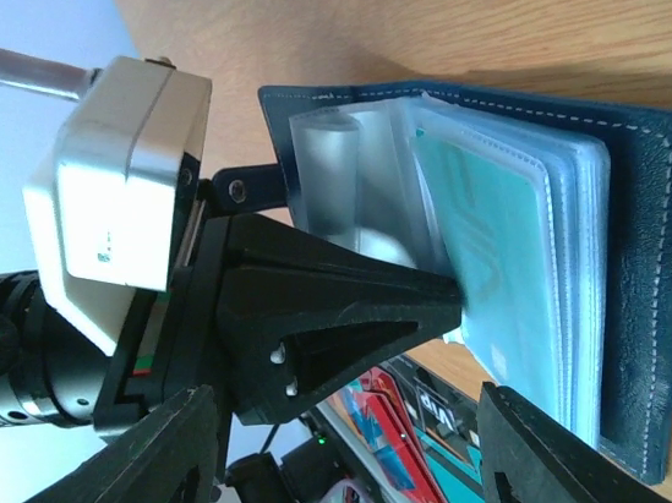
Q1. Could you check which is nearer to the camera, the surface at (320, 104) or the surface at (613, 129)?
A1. The surface at (613, 129) is in front.

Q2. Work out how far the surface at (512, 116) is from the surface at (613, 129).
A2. Just about 2.6 cm.

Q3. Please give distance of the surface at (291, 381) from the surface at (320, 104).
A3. Just about 9.8 cm.

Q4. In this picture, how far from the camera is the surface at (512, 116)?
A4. 11.1 cm, roughly.

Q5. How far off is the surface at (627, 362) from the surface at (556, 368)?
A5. That's roughly 1.6 cm.

